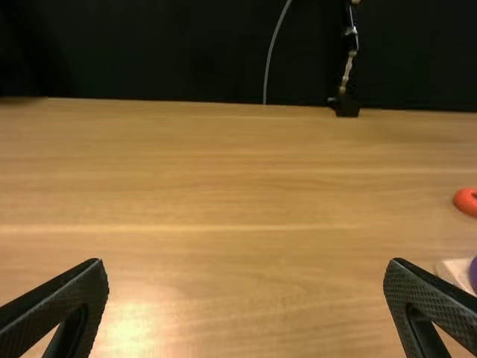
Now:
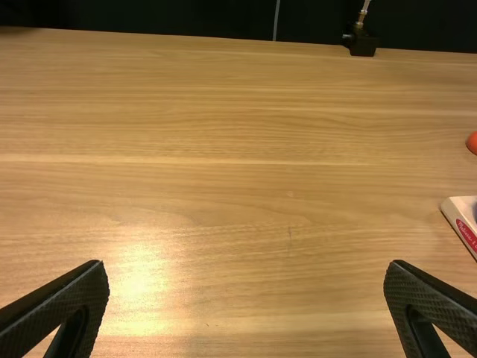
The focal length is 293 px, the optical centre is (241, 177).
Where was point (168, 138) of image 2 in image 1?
[161, 204]
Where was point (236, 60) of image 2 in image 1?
[228, 123]
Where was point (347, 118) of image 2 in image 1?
[336, 179]
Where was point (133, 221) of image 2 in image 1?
[124, 296]
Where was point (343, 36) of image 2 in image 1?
[328, 99]
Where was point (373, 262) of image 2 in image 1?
[371, 335]
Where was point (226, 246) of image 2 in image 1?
[219, 322]
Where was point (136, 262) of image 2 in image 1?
[125, 343]
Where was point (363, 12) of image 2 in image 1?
[345, 78]
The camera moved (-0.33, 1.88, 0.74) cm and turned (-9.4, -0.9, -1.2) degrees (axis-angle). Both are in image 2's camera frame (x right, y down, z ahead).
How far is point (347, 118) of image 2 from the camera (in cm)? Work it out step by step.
In image 1: (336, 179)
Lens distortion: small
Corrected for the turn = (336, 179) rotated by (9.4, 0.9, 1.2) degrees = (343, 133)
Shift in y = 133 − 118 = 15 px
Pixels from centre = 133 − 177 = -44 px
Depth = (focal length × move down − pixels from centre × move ahead) / shift = (293 × 1.88 − (-44) × 0.74) / 15 = (550.84 − (-32.56)) / 15 = 583.4 / 15 = 38.9 cm
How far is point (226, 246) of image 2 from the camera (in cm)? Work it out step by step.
In image 1: (219, 322)
Lens distortion: small
Corrected for the turn = (219, 322) rotated by (9.4, 0.9, 1.2) degrees = (223, 266)
Shift in y = 266 − 246 = 20 px
Pixels from centre = 266 − 177 = 89 px
Depth = (focal length × move down − pixels from centre × move ahead) / shift = (293 × 1.88 − 89 × 0.74) / 20 = (550.84 − 65.86) / 20 = 484.98 / 20 = 24.2 cm
